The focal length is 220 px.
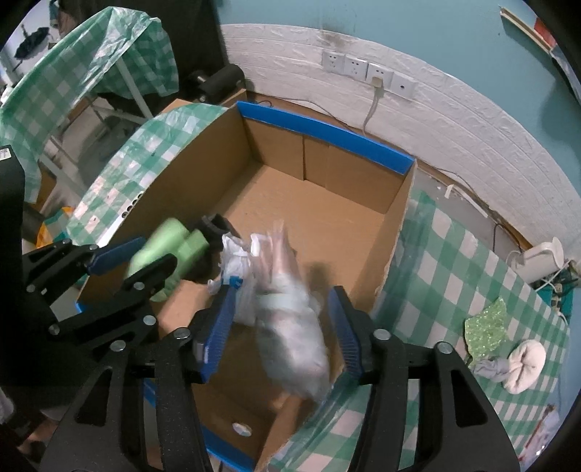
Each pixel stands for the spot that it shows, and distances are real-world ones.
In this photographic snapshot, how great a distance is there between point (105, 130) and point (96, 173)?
436 millimetres

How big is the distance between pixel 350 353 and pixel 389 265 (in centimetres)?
8.6

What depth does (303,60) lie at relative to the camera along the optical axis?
64.9 cm

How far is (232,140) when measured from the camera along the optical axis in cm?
27.4

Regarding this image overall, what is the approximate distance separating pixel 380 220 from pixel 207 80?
0.899 m

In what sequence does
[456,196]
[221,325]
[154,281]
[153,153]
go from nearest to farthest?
[221,325], [154,281], [153,153], [456,196]

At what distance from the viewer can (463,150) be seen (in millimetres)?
541

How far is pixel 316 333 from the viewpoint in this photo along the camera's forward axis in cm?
12.7

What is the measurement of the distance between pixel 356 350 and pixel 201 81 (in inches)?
41.01

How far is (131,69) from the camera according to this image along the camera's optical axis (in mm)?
402

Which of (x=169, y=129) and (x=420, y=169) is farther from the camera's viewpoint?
(x=420, y=169)

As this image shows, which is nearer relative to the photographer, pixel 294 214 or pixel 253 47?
pixel 294 214

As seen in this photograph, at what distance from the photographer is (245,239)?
28.4cm

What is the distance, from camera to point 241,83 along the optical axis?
32.67 inches

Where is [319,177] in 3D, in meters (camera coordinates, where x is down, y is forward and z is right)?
(-0.078, 0.290, 0.051)

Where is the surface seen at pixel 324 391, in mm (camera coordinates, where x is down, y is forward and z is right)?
(94, 110, 26)

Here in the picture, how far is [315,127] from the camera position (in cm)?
21.9
